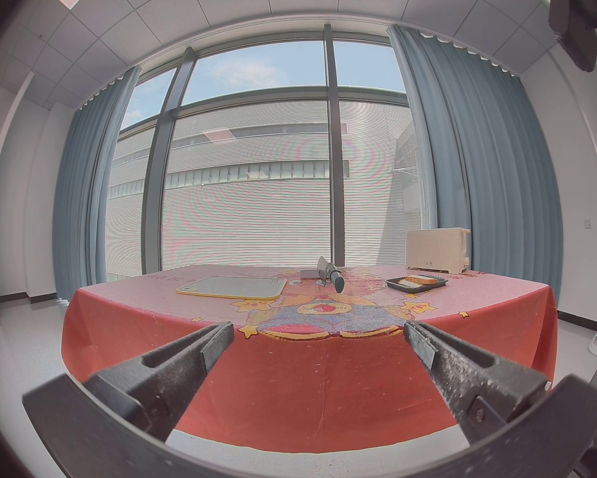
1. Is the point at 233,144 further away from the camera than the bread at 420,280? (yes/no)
yes
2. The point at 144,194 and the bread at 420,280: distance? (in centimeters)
About 182.6 centimeters.
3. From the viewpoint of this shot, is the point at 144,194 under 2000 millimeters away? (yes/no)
yes
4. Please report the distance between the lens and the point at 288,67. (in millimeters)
I'd estimate 1216 millimeters.
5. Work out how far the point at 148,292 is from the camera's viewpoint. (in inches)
The point at 148,292 sits about 14.3 inches away.
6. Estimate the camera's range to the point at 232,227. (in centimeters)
Maybe 127.9 centimeters.
